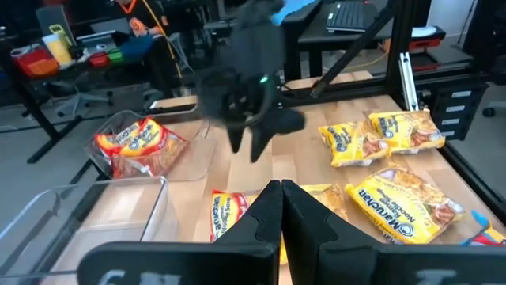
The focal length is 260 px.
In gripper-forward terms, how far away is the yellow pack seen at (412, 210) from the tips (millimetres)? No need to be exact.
219
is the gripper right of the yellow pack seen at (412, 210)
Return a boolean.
False
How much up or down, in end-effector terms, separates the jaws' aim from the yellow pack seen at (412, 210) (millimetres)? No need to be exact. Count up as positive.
-161
